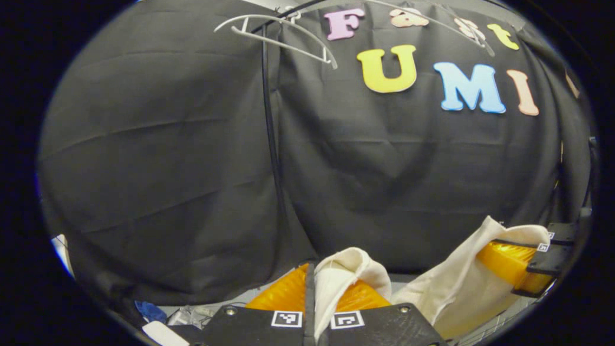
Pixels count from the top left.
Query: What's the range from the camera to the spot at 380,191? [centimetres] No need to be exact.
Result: 81 cm
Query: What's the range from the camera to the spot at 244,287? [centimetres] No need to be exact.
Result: 88 cm
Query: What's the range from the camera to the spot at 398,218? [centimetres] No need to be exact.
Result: 79 cm
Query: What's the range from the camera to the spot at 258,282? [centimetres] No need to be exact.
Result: 95 cm
